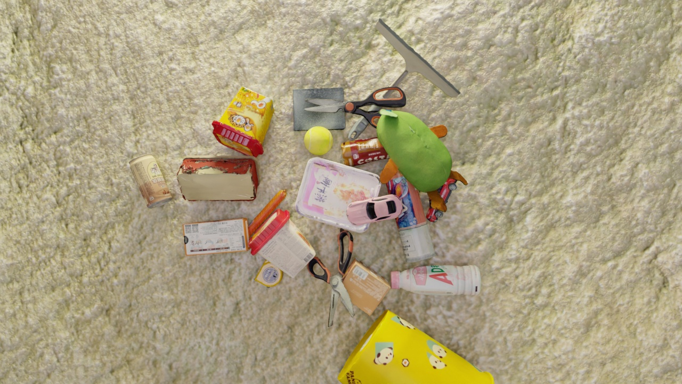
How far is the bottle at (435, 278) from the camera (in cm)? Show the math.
Edge pixels: (390, 280), (481, 280)
Physical size ≈ 20.4 cm
Size in the image = 481 - 390 = 91 px
Focal length ≈ 490 px
Distance from the camera = focal length × physical size / size in the image = 490 × 20.4 / 91 = 109.8 cm
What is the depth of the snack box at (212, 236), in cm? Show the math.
Edge pixels: (183, 240), (248, 234)
Physical size ≈ 14.9 cm
Size in the image = √((248 - 183)² + (240 - 234)²) = 65 px
Distance from the camera = focal length × physical size / size in the image = 490 × 14.9 / 65 = 112.3 cm
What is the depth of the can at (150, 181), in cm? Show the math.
Edge pixels: (139, 156), (161, 205)
Physical size ≈ 12.2 cm
Size in the image = √((161 - 139)² + (205 - 156)²) = 54 px
Distance from the camera = focal length × physical size / size in the image = 490 × 12.2 / 54 = 110.7 cm
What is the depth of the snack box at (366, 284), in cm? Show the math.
Edge pixels: (344, 274), (381, 301)
Physical size ≈ 10.2 cm
Size in the image = √((381 - 344)² + (301 - 274)²) = 46 px
Distance from the camera = focal length × physical size / size in the image = 490 × 10.2 / 46 = 108.7 cm
